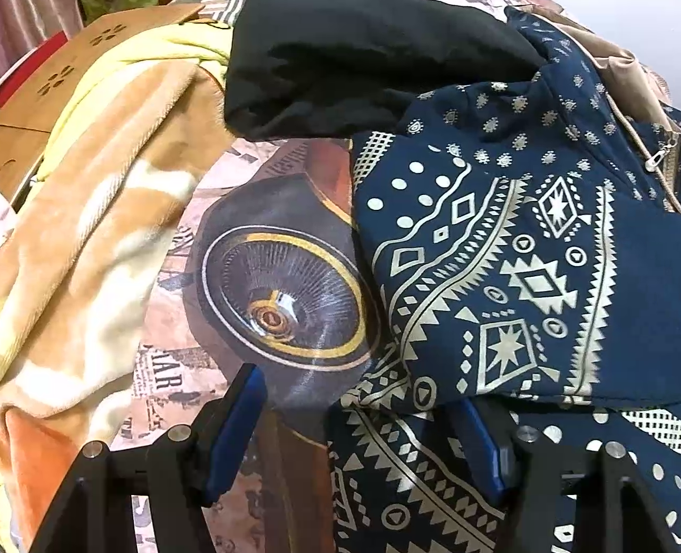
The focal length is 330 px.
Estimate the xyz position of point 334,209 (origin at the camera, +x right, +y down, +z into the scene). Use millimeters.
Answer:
(-3, -37, 178)

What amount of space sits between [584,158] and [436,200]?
11.7 cm

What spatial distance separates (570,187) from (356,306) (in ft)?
0.481

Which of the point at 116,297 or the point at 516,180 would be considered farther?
the point at 516,180

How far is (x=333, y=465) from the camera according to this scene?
0.121 m

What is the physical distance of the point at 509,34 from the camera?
0.493 feet

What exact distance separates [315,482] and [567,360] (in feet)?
0.391

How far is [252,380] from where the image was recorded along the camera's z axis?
0.342 feet

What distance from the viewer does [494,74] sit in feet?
0.525

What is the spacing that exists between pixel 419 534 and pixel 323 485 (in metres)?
0.048

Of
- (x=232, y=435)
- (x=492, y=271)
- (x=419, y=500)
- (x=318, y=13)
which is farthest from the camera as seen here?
(x=318, y=13)

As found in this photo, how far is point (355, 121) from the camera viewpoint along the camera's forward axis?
0.664ft

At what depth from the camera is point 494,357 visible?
4.00 inches

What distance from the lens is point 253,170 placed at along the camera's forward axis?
0.652ft

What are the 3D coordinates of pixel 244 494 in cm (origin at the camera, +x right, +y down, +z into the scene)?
(-4.7, 10.3, 12.5)

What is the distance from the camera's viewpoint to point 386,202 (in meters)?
0.166

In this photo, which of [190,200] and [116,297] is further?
[190,200]

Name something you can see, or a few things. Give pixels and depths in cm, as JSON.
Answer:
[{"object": "black folded garment", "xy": [353, 37], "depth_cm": 16.0}, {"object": "navy hoodie", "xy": [501, 274], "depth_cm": 13.9}, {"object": "printed bedsheet", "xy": [274, 284], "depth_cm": 16.4}]
